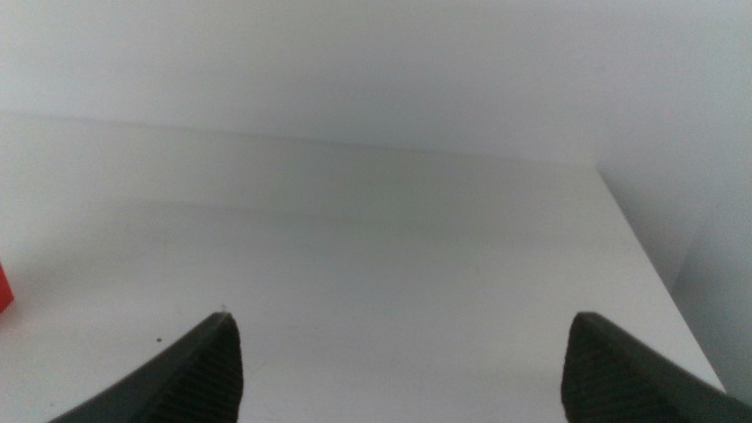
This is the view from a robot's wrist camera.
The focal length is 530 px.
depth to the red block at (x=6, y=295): 359 mm
